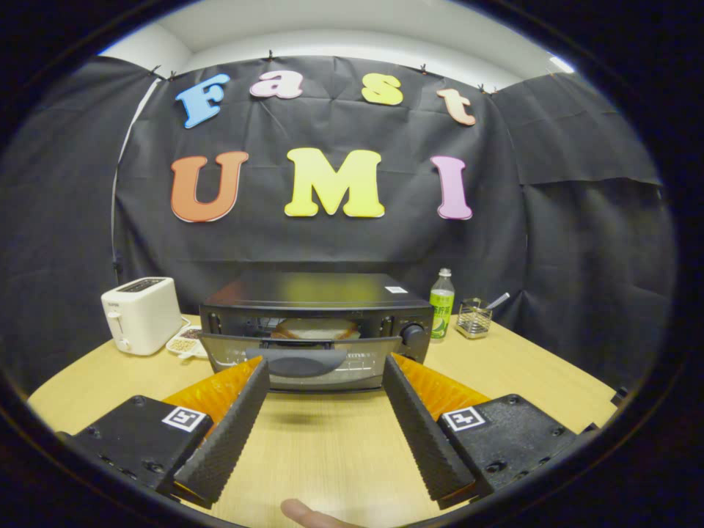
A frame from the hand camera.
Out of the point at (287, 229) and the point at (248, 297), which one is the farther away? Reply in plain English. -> My answer is the point at (287, 229).
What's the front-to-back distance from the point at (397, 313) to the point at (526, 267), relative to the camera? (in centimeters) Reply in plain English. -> Roughly 61.1 cm.
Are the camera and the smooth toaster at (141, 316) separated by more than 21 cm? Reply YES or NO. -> YES
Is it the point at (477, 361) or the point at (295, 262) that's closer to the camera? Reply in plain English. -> Closer: the point at (477, 361)
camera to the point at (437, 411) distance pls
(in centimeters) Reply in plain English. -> 7.7 cm or so.
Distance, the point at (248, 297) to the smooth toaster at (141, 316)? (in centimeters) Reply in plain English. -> About 27.3 cm apart.
